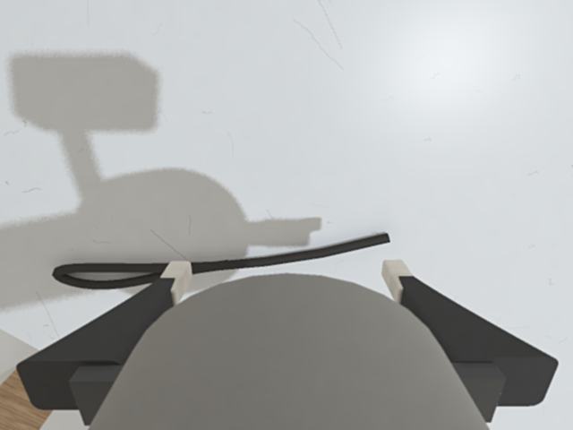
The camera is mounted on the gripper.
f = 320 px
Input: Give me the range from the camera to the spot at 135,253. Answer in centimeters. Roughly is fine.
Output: The depth is 22 centimeters.
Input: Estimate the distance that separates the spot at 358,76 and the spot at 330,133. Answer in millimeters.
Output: Around 34 millimeters.
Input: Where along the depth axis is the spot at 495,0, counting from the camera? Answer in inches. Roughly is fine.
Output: Roughly 6 inches from the viewpoint.
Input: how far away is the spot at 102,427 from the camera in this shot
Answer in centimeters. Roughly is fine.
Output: 5 centimeters or so.
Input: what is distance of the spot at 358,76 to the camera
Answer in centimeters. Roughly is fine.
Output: Somewhere near 18 centimeters.
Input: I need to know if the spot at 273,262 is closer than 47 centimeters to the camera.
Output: yes
